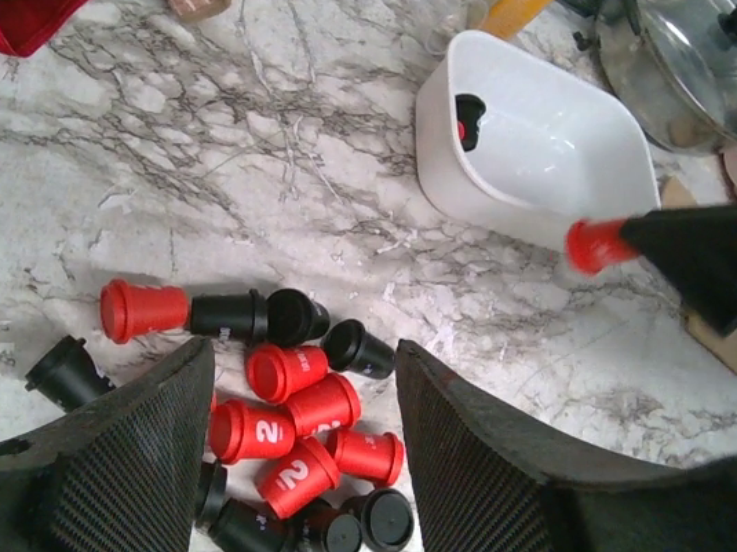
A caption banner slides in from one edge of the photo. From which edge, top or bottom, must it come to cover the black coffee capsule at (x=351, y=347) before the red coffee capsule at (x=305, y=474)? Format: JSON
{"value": "top"}
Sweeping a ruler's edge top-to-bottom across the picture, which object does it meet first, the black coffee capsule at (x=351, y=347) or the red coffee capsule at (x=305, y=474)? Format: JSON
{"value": "the black coffee capsule"}
